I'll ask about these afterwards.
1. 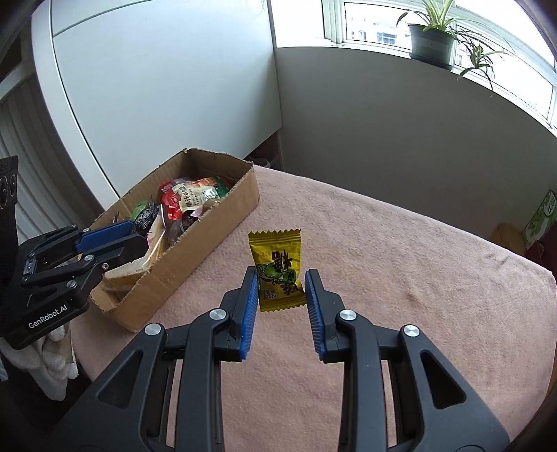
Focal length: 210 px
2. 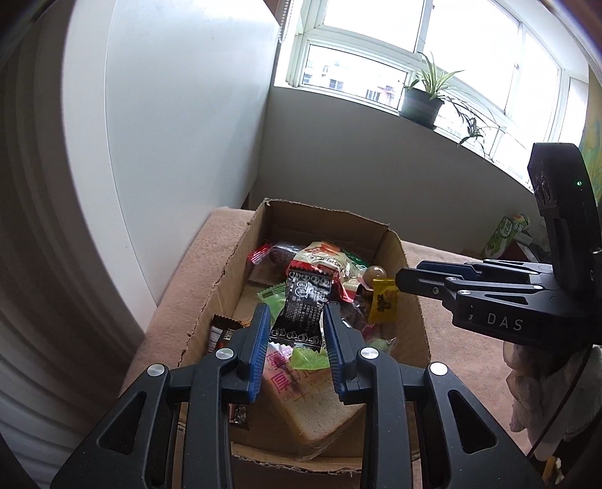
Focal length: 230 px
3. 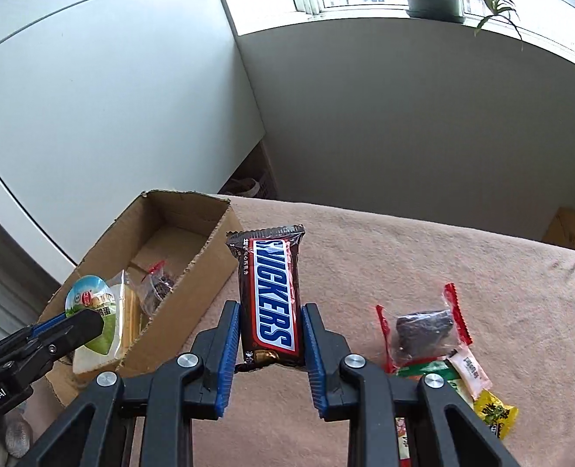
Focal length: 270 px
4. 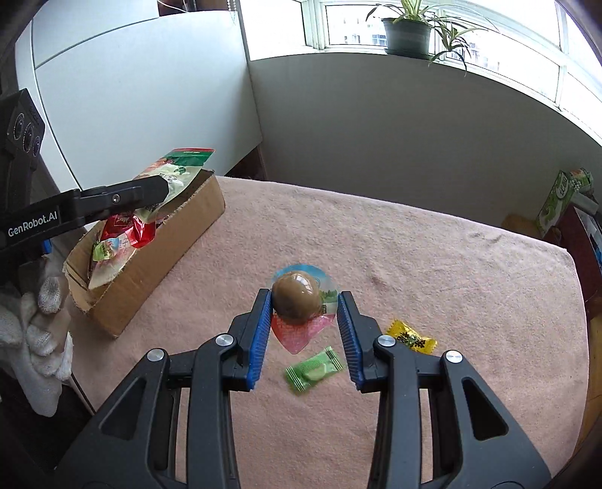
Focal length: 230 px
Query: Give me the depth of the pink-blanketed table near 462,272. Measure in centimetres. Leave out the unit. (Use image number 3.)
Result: 22.0
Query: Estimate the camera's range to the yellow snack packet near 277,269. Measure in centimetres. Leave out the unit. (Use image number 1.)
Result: 11.1
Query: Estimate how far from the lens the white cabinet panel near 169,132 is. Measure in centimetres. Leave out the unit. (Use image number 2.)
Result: 17.8
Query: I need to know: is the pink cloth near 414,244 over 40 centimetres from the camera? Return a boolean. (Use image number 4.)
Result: False
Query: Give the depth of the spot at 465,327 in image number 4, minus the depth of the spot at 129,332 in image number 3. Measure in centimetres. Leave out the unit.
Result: -3.5
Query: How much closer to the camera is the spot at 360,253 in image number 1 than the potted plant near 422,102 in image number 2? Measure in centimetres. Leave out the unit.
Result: 31.8
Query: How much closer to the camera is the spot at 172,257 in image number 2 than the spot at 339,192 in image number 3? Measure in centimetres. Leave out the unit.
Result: 59.8
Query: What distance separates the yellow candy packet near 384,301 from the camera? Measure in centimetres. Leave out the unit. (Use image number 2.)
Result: 20.2
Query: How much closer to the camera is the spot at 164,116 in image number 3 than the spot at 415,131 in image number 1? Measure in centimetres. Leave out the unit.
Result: 9.0
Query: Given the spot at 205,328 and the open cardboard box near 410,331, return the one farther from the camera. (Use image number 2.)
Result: open cardboard box near 410,331
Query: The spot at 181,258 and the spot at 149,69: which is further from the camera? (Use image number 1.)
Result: spot at 149,69
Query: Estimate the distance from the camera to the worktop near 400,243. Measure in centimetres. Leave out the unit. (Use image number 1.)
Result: 23.8
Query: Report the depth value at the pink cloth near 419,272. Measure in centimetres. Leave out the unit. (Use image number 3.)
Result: 23.3
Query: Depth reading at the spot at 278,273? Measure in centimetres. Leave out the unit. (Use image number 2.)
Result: 26.0
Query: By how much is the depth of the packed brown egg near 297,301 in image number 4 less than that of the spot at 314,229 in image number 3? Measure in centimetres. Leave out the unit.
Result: 19.0
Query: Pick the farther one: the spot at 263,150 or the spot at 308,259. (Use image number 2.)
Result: spot at 263,150
